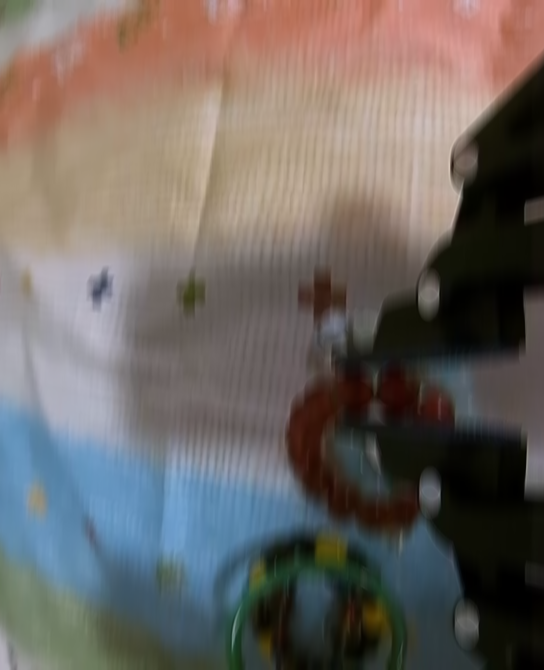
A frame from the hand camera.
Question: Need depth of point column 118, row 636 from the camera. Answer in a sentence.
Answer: From the viewpoint of this photo, point column 118, row 636 is 20.6 cm away.

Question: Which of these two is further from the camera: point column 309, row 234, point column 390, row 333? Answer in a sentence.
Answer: Of point column 309, row 234 and point column 390, row 333, the more remote from the camera is point column 309, row 234.

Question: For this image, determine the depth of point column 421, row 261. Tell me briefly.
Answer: Point column 421, row 261 is at a depth of 15.8 cm.

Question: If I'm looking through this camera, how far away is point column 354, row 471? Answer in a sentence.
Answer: By my estimate, point column 354, row 471 is 16.1 cm from the camera.

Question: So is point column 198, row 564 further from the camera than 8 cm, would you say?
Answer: yes

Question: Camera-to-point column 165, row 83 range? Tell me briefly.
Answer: Point column 165, row 83 sits 20.9 cm from the camera.

